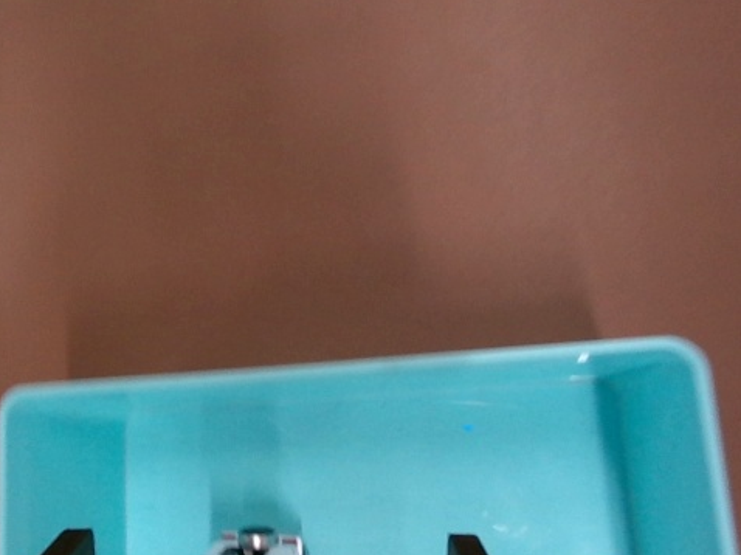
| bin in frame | yes |
